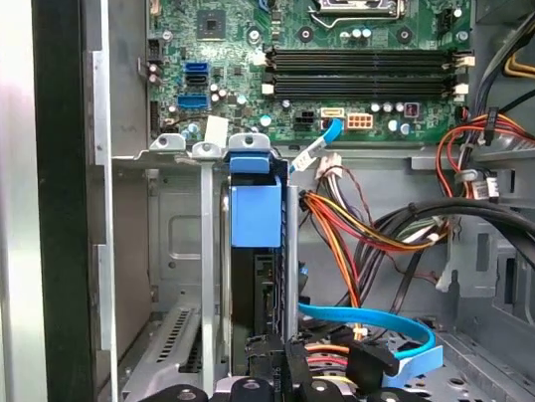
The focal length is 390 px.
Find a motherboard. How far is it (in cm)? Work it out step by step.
Location: (276, 50)
Endpoints: (147, 55), (469, 55)
Apparent size = 469 − 147 = 322 px
Real size ≈ 24.2 cm
Depth = focal length × real size ÷ apparent size = 390 × 24.2 ÷ 322 = 29.3 cm
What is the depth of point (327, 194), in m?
0.307
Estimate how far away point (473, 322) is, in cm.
30.1
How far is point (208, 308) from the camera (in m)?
0.179
